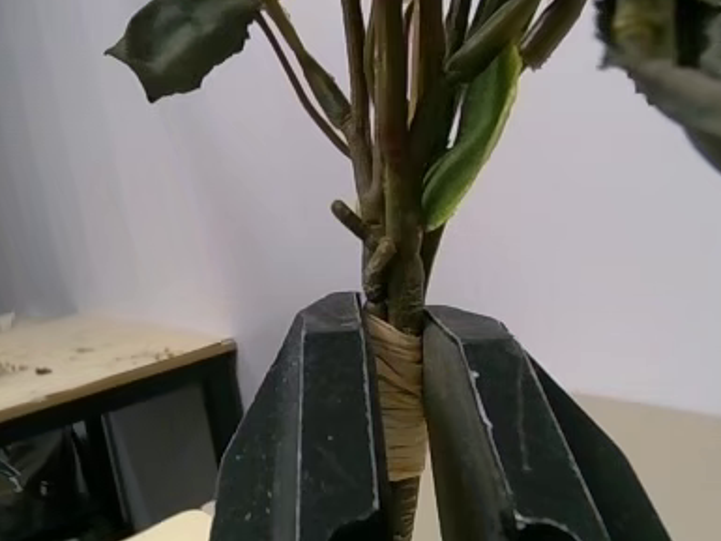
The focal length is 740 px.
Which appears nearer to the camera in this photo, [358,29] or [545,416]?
[545,416]

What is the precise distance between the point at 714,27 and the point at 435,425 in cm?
6.0

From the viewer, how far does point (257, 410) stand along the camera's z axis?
0.073m

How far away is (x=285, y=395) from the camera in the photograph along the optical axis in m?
0.072

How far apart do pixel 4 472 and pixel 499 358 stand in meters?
0.222

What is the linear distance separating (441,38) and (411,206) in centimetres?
2.1

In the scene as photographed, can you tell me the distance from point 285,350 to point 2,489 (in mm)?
209

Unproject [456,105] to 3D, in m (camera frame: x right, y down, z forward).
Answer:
(0.012, -0.021, 0.096)

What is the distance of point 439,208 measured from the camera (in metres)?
0.096

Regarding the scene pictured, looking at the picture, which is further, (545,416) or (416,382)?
(416,382)

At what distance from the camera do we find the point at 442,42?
92mm

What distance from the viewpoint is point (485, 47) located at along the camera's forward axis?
90mm

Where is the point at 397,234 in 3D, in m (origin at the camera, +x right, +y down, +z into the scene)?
(0.005, -0.005, 0.096)

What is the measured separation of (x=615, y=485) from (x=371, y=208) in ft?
0.150

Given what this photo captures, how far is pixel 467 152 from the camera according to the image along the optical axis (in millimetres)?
95

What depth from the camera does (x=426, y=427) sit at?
0.099 meters

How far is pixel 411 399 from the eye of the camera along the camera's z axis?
0.098 m

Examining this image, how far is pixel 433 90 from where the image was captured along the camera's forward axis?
93 mm

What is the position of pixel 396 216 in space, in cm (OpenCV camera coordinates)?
(0.5, -0.7, 9.5)

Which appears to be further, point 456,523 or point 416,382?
point 416,382
